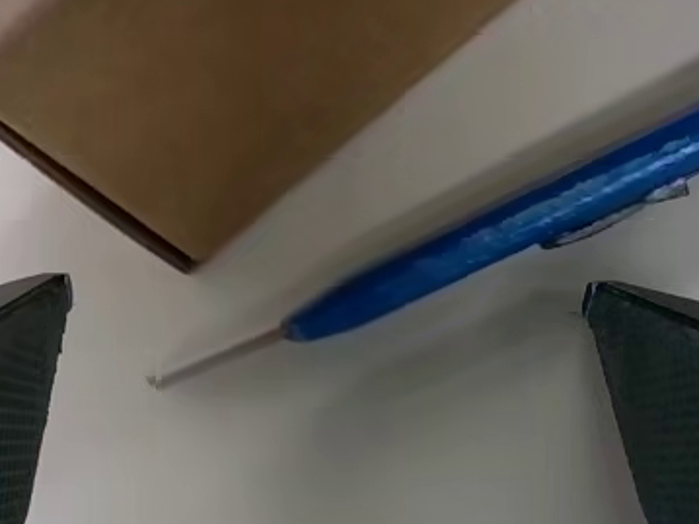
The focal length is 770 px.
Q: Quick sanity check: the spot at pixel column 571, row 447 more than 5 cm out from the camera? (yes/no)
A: yes
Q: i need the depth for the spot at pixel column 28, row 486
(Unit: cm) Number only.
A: 8.3
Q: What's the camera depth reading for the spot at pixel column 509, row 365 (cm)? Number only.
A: 10.2
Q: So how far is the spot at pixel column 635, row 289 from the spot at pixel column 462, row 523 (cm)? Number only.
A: 3.6
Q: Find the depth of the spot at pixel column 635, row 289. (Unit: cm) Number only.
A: 9.8
